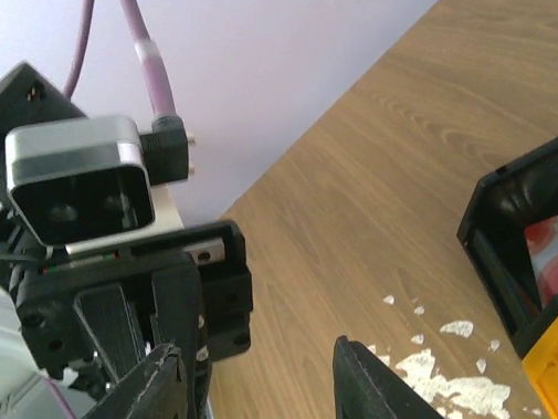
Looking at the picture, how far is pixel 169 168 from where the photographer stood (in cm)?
15.7

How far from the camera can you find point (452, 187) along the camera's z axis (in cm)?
45.5

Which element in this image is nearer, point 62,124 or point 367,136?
point 62,124

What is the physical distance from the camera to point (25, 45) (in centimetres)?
55.8

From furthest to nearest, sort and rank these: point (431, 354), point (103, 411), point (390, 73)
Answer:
point (390, 73)
point (431, 354)
point (103, 411)

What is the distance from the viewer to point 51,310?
166 mm

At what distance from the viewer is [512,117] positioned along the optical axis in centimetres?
45.6

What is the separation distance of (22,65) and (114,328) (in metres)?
0.14

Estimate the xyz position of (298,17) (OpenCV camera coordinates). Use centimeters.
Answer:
(3.0, -29.0, 65.8)

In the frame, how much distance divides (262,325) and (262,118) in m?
0.35

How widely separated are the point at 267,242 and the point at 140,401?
542 mm

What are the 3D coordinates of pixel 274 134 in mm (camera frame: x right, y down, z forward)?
(-8, -127, 734)

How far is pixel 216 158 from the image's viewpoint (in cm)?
72.4

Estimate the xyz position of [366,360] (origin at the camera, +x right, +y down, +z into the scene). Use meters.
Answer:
(0.016, 0.028, 0.080)

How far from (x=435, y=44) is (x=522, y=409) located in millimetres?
481

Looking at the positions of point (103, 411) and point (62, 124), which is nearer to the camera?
point (103, 411)

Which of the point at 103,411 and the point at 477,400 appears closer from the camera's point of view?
the point at 103,411

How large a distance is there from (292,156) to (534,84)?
0.34m

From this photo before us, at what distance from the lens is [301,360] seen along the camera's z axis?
0.45 m

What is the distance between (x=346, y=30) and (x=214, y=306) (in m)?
0.60

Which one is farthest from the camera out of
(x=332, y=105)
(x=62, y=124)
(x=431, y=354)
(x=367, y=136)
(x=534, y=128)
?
(x=332, y=105)

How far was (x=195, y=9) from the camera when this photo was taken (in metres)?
0.60

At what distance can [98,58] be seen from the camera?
1.953 ft
